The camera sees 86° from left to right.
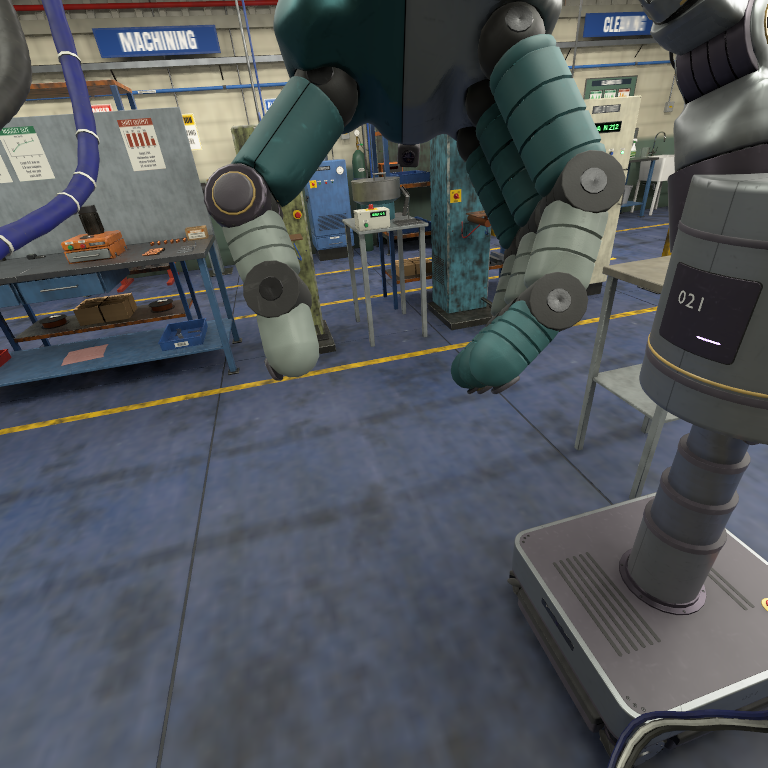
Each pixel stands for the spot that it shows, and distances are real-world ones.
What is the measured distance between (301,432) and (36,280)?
5.992 ft

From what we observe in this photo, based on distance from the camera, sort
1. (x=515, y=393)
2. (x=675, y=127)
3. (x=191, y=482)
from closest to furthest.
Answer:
(x=675, y=127)
(x=191, y=482)
(x=515, y=393)

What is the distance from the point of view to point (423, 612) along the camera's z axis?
1.402m

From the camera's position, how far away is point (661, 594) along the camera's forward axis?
1071 mm

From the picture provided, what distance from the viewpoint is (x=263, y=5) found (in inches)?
191.57

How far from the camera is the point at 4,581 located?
1.638 m

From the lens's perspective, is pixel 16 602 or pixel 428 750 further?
pixel 16 602

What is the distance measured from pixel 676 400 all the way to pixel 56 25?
5.290 ft

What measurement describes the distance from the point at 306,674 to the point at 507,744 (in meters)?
0.591

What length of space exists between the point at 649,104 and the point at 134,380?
8.362 meters

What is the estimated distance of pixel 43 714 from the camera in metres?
1.224

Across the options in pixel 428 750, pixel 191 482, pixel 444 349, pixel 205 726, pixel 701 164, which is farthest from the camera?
pixel 444 349

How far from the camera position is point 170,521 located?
184.6cm

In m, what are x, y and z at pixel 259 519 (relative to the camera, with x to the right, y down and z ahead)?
(-0.546, 0.595, 1.816)

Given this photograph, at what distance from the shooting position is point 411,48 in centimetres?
21.5

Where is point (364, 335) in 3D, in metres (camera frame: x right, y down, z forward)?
(-0.165, -0.409, 3.491)

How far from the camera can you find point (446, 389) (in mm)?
2638

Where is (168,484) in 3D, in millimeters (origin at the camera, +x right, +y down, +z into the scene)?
(-1073, 500, 2059)

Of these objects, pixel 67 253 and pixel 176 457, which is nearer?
pixel 176 457

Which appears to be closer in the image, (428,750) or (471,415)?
(428,750)

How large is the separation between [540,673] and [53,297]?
311.2cm

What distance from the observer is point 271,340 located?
22.2cm

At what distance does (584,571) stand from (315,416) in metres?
1.667
